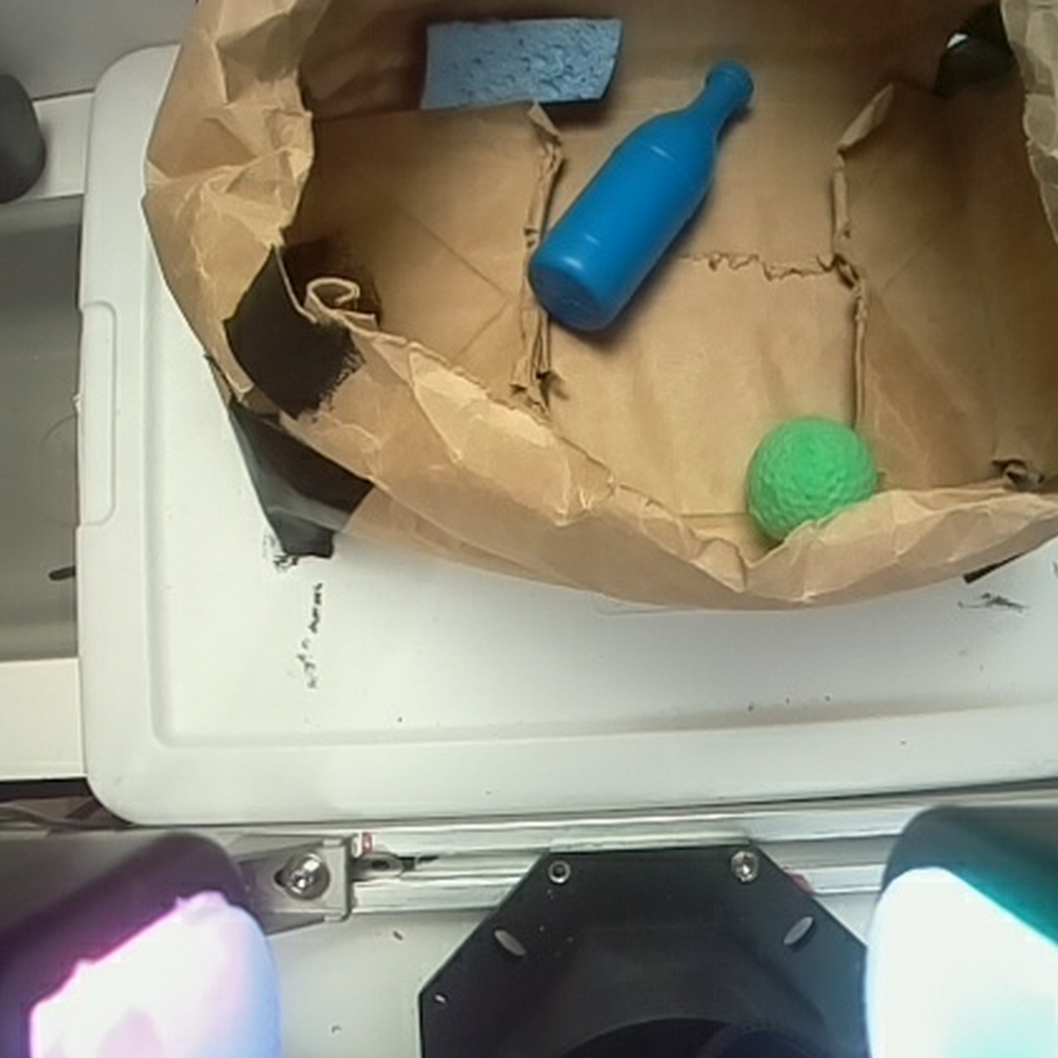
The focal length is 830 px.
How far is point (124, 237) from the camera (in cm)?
31.0
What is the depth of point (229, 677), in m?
0.295
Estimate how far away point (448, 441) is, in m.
0.171
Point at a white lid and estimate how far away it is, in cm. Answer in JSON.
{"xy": [536, 707], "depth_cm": 29.0}
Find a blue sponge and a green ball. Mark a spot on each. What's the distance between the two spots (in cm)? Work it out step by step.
Blue sponge: at (521, 61), depth ≈ 28.5 cm
Green ball: at (810, 476), depth ≈ 25.1 cm
Difference in the image plane ≈ 17.6 cm
Depth difference = 28.5 - 25.1 = 3.4 cm
Total distance = √(difference in the image plane² + depth difference²) = √(17.6² + 3.4²) = 17.9 cm
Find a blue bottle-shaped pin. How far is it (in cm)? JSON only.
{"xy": [634, 204], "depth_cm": 26.9}
